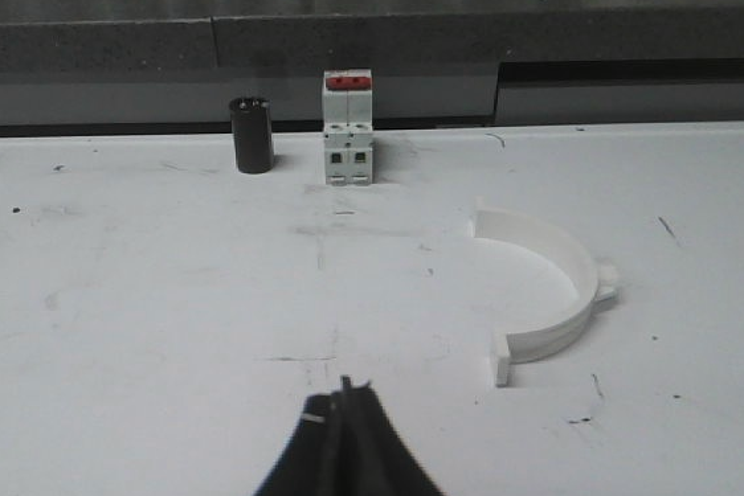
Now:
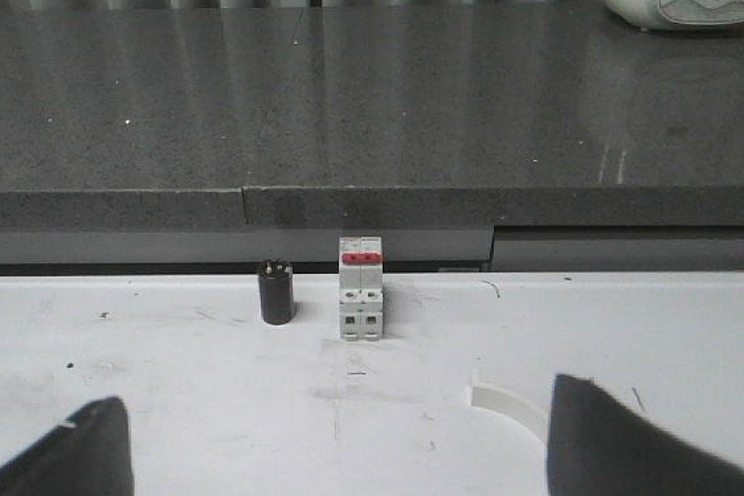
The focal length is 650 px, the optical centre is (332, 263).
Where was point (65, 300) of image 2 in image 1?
[15, 156]
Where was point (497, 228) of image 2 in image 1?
[502, 68]
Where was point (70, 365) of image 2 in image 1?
[17, 210]
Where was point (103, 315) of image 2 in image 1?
[58, 168]
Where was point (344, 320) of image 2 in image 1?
[330, 159]
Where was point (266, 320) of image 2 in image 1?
[242, 170]
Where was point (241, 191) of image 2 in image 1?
[211, 21]
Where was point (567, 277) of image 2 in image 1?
[580, 128]
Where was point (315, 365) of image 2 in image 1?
[297, 207]
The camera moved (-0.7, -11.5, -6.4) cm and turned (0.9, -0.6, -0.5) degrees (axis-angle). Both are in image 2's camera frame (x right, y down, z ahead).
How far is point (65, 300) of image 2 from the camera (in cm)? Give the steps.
Match in image 1: (15, 156)
Lens distortion: small
With the camera's turn undone = (15, 156) rotated by (-0.9, 0.6, 0.5) degrees = (25, 164)
Parallax in y = 164 − 300 = -136 px
Pixels from centre = 164 − 263 = -99 px
Depth = (focal length × move down − pixels from centre × move ahead) / parallax = (650 × (-11.5) − (-99) × (-6.4)) / (-136) = (-7475 − 633.6) / (-136) = -8108.6 / (-136) = 59.6 cm
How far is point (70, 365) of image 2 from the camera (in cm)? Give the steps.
Match in image 1: (17, 210)
Lens distortion: small
With the camera's turn undone = (17, 210) rotated by (-0.9, 0.6, 0.5) degrees = (26, 218)
Parallax in y = 218 − 365 = -147 px
Pixels from centre = 218 − 263 = -45 px
Depth = (focal length × move down − pixels from centre × move ahead) / parallax = (650 × (-11.5) − (-45) × (-6.4)) / (-147) = (-7475 − 288) / (-147) = -7763 / (-147) = 52.8 cm
